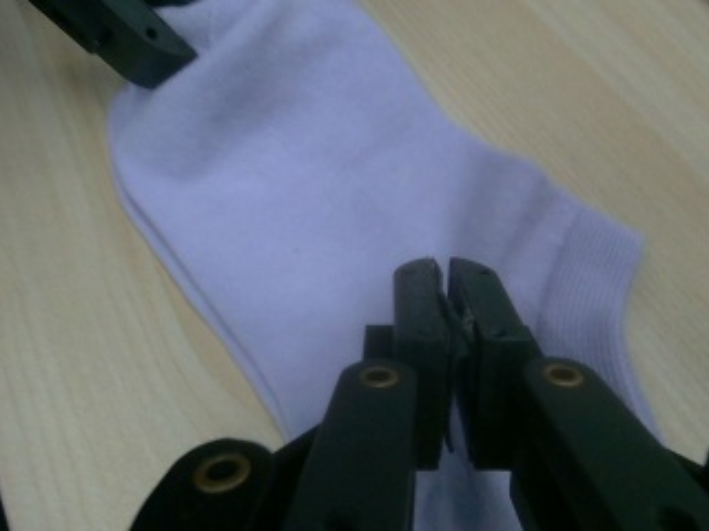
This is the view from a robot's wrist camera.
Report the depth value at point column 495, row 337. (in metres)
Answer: 0.069 metres
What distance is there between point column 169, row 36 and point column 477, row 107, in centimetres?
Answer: 8.8 centimetres
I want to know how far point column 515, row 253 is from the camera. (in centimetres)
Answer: 10.3 centimetres
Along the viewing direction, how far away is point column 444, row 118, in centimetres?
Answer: 13.2 centimetres
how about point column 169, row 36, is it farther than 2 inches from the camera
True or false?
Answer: True
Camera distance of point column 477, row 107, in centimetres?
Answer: 14.2 centimetres
